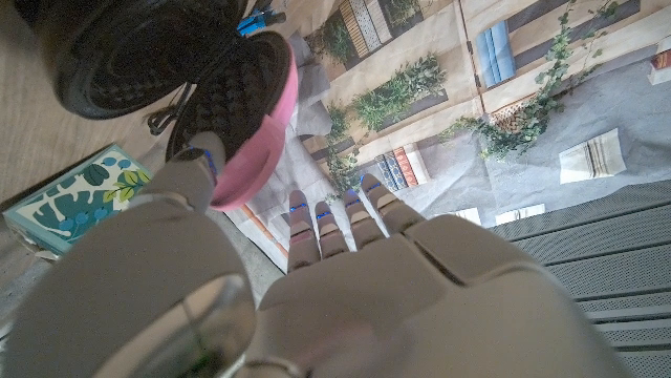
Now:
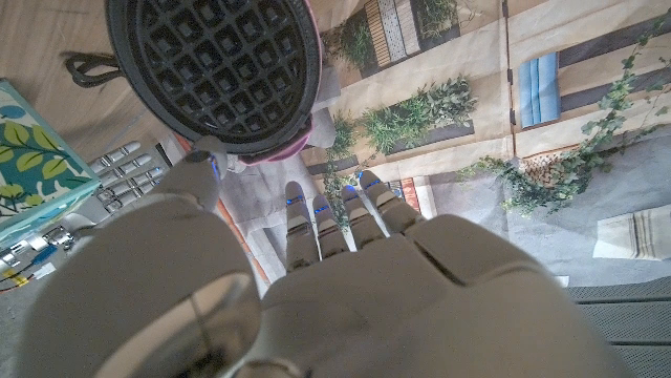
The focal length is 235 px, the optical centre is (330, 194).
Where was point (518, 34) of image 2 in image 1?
[471, 10]
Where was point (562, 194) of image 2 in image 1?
[528, 137]
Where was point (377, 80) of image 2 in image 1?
[360, 69]
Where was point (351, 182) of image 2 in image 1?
[351, 164]
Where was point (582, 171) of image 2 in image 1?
[541, 115]
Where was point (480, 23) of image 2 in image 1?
[439, 7]
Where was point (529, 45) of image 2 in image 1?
[482, 18]
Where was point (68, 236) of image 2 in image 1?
hidden
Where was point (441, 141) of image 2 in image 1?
[422, 111]
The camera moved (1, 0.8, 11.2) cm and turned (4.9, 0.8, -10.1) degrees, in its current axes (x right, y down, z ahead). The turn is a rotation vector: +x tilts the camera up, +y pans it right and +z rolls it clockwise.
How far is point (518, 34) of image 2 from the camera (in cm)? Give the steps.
In image 1: (471, 10)
Lens distortion: small, but non-square pixels can throw off triangulation
Estimated depth ≈ 43.6 cm
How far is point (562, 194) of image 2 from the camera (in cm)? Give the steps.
In image 1: (528, 137)
Lens distortion: small
With the camera's turn undone = (528, 137) rotated by (-4.9, -0.8, 10.1) degrees = (525, 193)
Parallax in x = 525 - 562 = -37 px
Pixels from centre = 525 - 330 = 195 px
Depth = (focal length × move right - pixels from centre × move ahead) / parallax = (235 × 1 - 195 × 11.2) / (-37) = (235 - 2184) / (-37) = -1949 / (-37) = 52.7 cm
